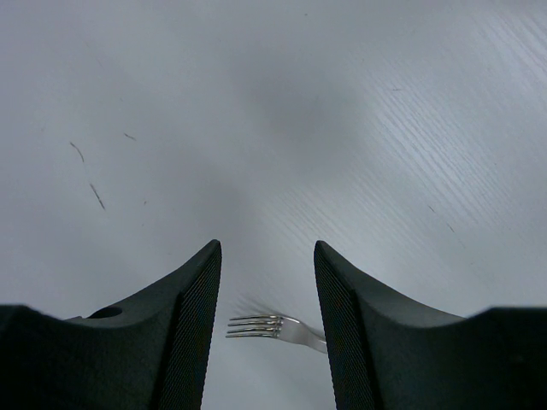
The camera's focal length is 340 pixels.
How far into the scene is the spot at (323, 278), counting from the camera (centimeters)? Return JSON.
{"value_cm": 12.7}

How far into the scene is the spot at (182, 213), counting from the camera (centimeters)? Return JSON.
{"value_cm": 27.7}

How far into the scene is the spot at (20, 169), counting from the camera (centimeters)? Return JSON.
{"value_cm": 30.0}

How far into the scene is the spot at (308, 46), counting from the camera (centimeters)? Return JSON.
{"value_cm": 22.2}

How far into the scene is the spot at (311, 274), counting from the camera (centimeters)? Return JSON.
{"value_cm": 26.6}

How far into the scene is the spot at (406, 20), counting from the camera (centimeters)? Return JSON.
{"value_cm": 20.6}

